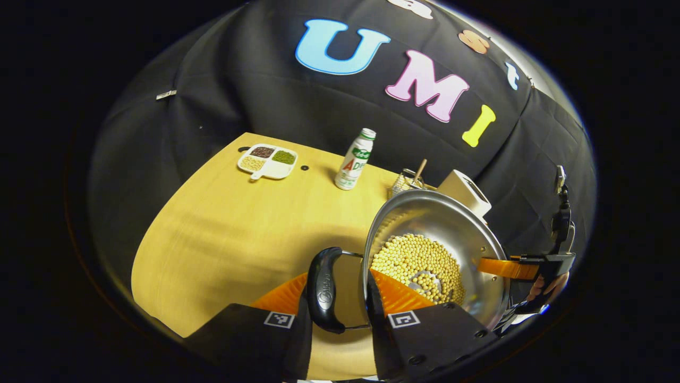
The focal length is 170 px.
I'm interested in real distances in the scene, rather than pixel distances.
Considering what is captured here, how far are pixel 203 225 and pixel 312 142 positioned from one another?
22.03 inches

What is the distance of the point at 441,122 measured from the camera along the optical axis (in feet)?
2.112

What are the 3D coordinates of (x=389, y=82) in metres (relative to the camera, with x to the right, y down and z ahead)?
(0.195, -0.506, 0.516)

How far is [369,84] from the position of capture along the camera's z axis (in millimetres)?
526

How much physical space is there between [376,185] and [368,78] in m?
0.480

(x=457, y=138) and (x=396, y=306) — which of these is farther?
(x=457, y=138)

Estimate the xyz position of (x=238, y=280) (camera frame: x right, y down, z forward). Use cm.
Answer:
(-17.2, 16.6, 21.5)

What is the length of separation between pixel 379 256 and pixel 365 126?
61.9 cm

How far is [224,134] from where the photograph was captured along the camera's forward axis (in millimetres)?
564

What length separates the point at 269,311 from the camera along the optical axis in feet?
0.213

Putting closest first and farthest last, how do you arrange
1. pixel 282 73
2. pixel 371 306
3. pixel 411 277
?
pixel 371 306 → pixel 411 277 → pixel 282 73

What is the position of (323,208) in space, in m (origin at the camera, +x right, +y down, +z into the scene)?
(-0.041, 0.041, 0.425)

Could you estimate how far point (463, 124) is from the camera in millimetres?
643

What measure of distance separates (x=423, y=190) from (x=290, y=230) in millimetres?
268

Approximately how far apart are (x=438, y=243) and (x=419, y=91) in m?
0.682

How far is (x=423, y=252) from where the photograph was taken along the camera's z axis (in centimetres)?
23.8

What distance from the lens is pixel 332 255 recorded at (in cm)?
12.8

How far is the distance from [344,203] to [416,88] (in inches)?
24.46

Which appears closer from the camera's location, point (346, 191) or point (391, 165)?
point (346, 191)

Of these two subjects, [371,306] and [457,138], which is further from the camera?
[457,138]

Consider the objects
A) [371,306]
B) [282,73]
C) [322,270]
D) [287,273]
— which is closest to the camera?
[371,306]

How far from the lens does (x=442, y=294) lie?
185 millimetres

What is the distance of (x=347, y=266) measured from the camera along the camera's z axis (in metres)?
0.306
